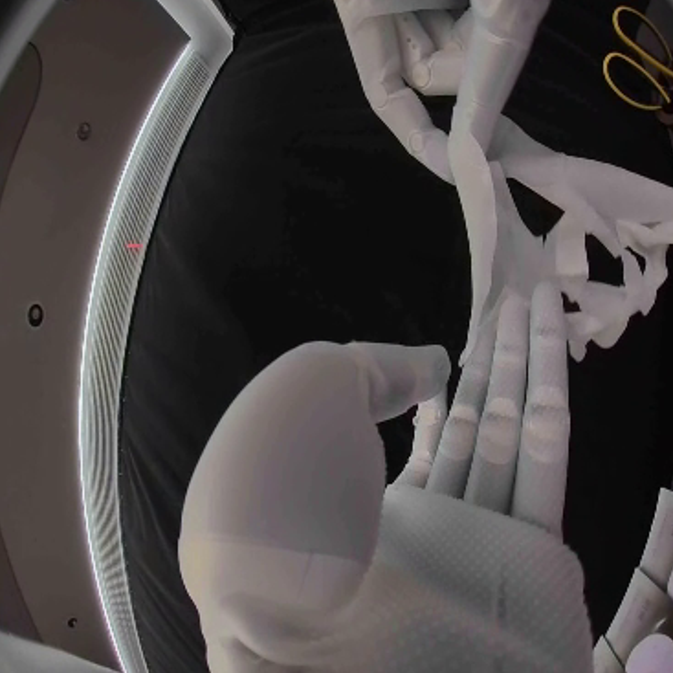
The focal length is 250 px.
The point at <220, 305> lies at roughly 30 inches from the camera.
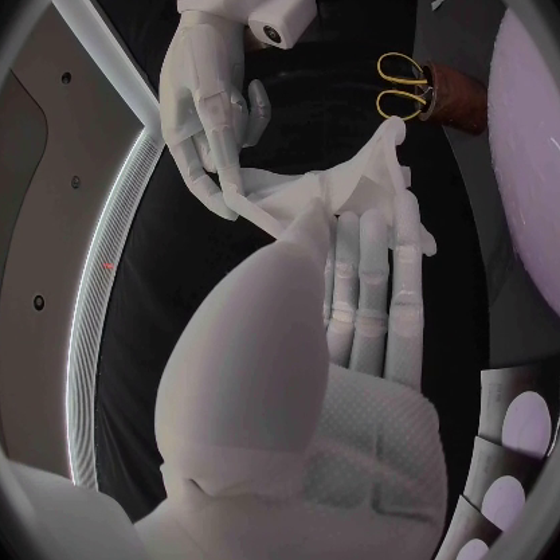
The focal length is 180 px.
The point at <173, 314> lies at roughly 28 inches from the camera.
